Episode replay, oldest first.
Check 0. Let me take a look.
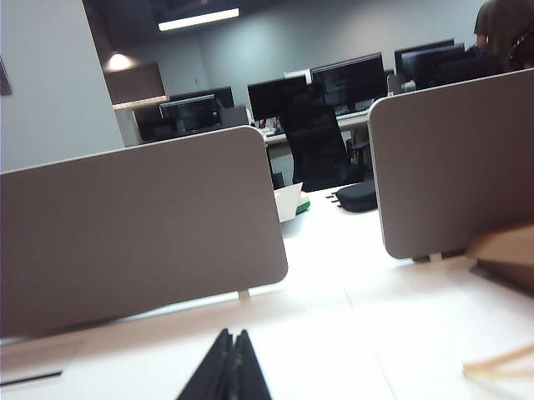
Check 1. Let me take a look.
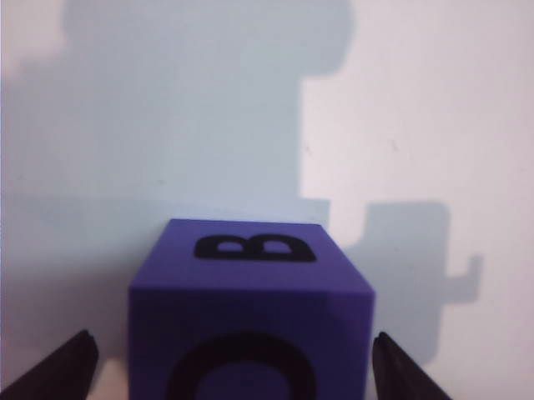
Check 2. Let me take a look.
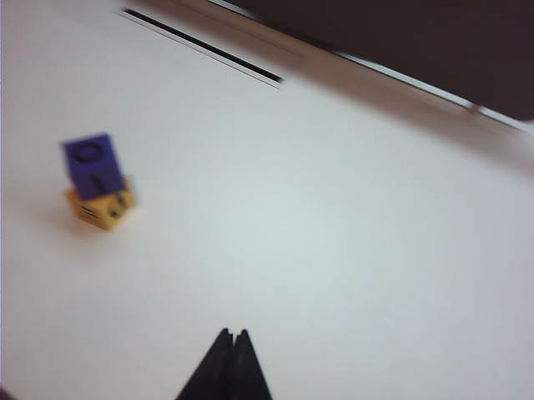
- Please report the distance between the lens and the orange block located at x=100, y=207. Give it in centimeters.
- 44 cm.
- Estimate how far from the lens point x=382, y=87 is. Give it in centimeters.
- 70 cm.
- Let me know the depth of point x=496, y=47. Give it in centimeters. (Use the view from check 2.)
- 58 cm.
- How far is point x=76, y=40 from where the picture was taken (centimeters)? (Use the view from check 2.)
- 70 cm.
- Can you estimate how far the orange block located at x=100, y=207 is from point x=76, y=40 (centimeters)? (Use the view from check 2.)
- 44 cm.
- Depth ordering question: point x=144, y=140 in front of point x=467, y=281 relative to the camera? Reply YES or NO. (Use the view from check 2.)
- NO.
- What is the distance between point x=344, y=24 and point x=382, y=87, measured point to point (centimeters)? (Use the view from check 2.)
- 13 cm.
